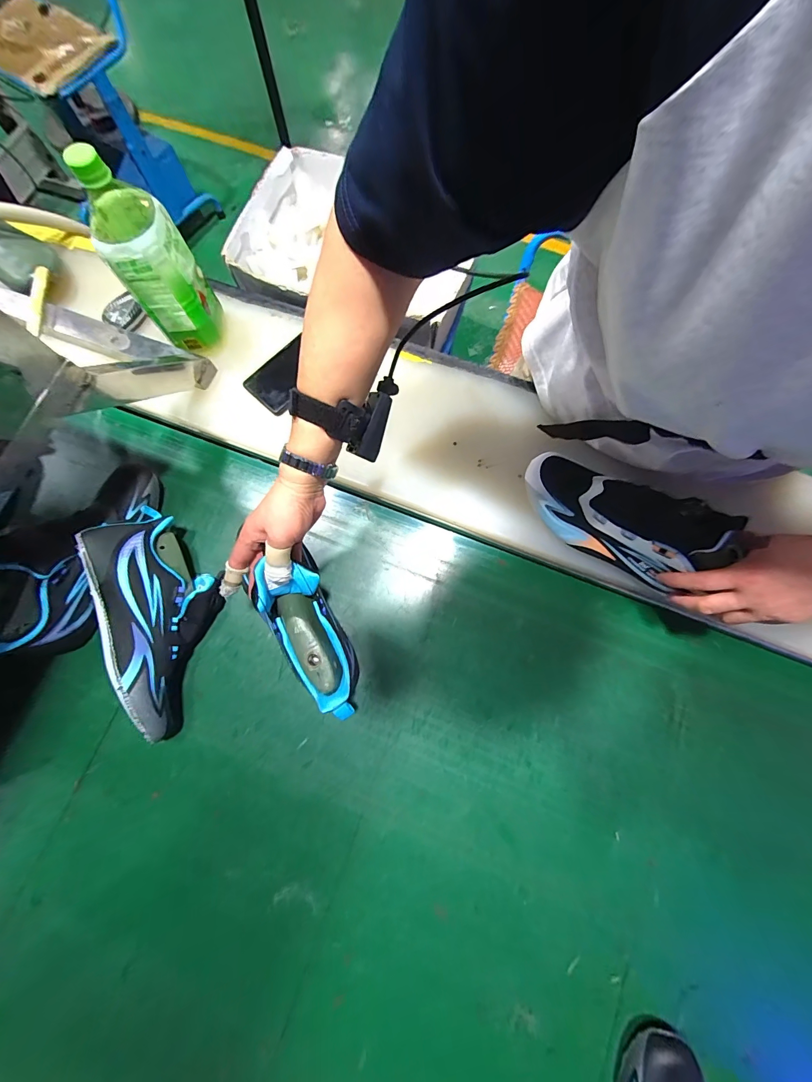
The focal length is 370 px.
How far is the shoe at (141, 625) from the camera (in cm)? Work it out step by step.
Edges: (124, 519), (174, 737)
True size parallel to the image plane ≈ 28.2 cm
Size in pixels = √((174 - 124)² + (737 - 519)²) = 224 px
Depth = focal length · true size / size in pixels = 370 · 28.2 / 224 = 46.6 cm
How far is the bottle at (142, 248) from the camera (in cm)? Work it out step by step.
Edges: (73, 143), (210, 349)
True size parallel to the image plane ≈ 31.4 cm
Size in pixels = √((210 - 73)² + (349 - 143)²) = 247 px
Depth = focal length · true size / size in pixels = 370 · 31.4 / 247 = 47.0 cm
